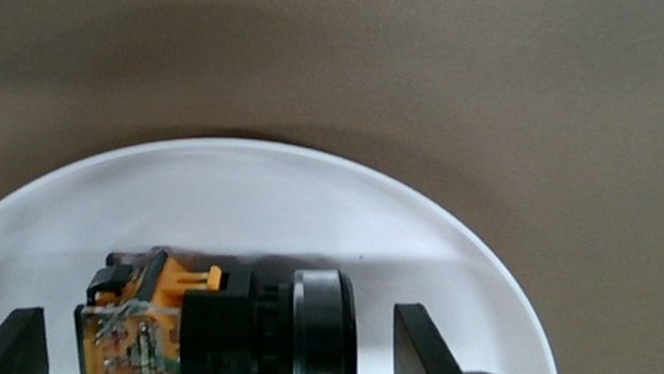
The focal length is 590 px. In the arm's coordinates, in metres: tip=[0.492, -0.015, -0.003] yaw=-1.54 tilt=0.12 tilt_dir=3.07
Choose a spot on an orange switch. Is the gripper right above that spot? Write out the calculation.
Orange switch: pixel (209, 342)
Going straight down, the gripper lands at: (219, 316)
Error right in the image ≈ -0.001 m
Error up in the image ≈ 0.009 m (as if seen from straight overhead; perspective puts the point's pixel below the landing spot)
Image right, in the arm's axes = (cos(yaw), sin(yaw)) = (cos(-1.54), sin(-1.54)) = (0.031, -1.000)
Image up, in the arm's axes = (-sin(yaw), cos(yaw)) = (1.000, 0.031)
Move = error right × image right + error up × image up = -0.001 × (0.031, -1.000) + 0.009 × (1.000, 0.031) = (0.009, 0.001) m
New position = tip + move = (0.492, -0.015) + (0.009, 0.001) = (0.501, -0.014) m
Length of the move = √(0.009² + 0.001²) = 0.009 m
Lined up (within 0.02 m)? 0.009 < 0.02, so yes
